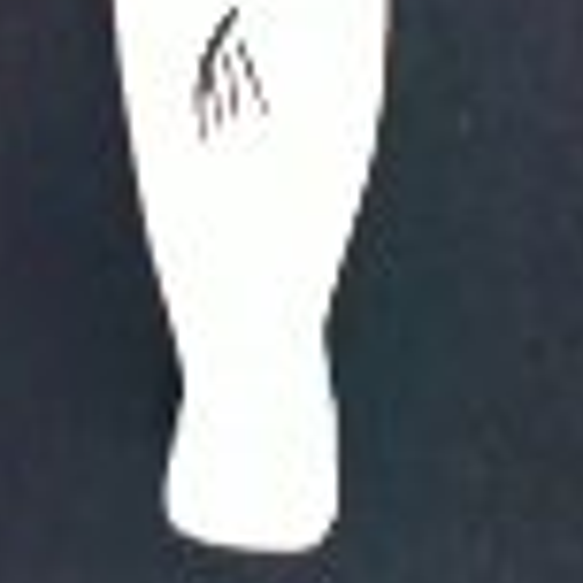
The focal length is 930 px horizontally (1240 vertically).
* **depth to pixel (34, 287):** 126 millimeters
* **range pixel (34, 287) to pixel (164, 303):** 18 millimeters
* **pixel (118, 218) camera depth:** 124 millimeters
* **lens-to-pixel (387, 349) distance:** 134 millimeters
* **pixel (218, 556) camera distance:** 147 millimeters
